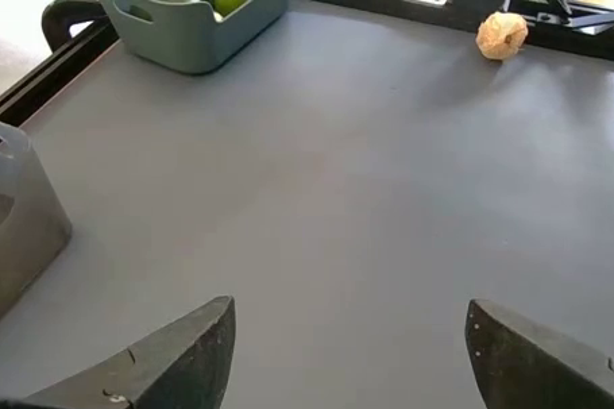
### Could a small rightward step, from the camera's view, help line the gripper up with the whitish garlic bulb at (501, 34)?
yes

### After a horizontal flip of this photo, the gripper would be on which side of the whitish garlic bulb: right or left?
right

